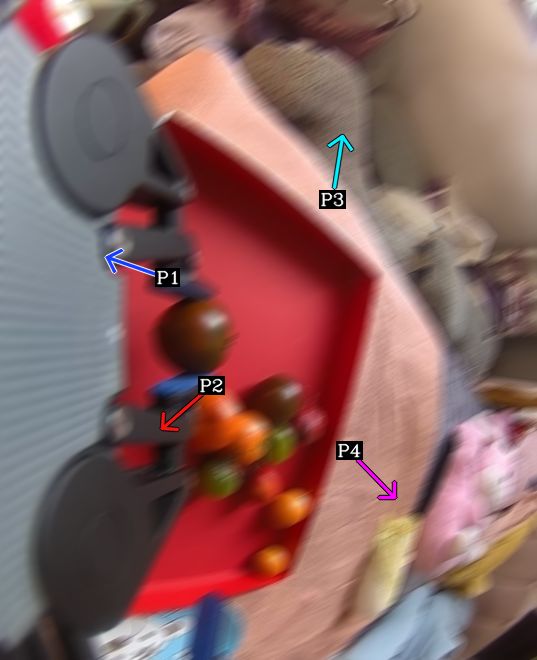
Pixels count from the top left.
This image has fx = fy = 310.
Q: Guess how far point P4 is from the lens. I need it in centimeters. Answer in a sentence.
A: In this image, the depth of point P4 is roughly 44.4 cm.
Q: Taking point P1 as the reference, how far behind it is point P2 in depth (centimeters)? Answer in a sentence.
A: The additional distance from the camera to point P2, beyond point P1, is 2.1 cm.
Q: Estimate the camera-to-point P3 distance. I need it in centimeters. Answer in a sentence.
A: In this image, the depth of point P3 is roughly 59.2 cm.
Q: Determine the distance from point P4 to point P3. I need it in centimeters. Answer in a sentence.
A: Point P3 lies at a distance from point P4 of about 74.9 cm.
